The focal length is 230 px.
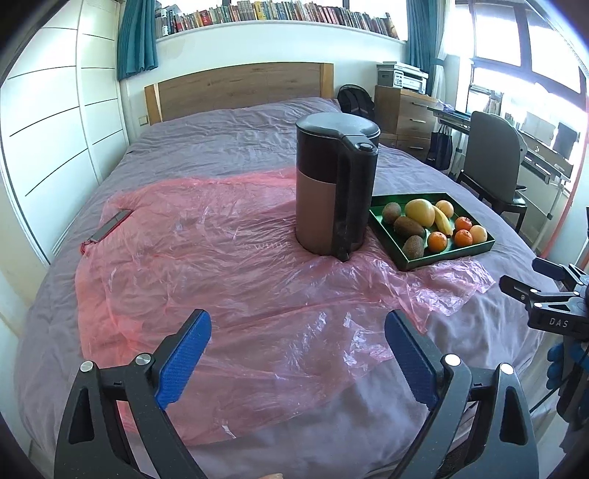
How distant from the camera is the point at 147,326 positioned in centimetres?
28.1

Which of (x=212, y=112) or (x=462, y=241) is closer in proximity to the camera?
(x=462, y=241)

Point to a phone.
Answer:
(110,224)

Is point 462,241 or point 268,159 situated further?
point 268,159

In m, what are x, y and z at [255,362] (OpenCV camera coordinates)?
(-0.048, 0.140, 0.249)

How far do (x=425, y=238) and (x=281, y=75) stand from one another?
170.9 centimetres

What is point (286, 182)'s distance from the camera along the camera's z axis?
589 millimetres

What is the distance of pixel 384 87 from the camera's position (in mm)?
1515

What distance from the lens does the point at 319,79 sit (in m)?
1.477

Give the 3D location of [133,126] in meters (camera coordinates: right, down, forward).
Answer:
(-1.390, -1.050, 1.362)

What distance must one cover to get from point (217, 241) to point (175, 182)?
30.5 centimetres

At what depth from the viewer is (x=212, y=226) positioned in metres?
0.456

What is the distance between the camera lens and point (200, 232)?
1.451ft

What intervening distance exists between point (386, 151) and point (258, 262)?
838 mm

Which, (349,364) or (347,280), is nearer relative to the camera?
(349,364)

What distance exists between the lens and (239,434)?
179 millimetres

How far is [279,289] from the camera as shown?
1.113 feet

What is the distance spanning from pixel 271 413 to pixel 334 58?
2.187 metres
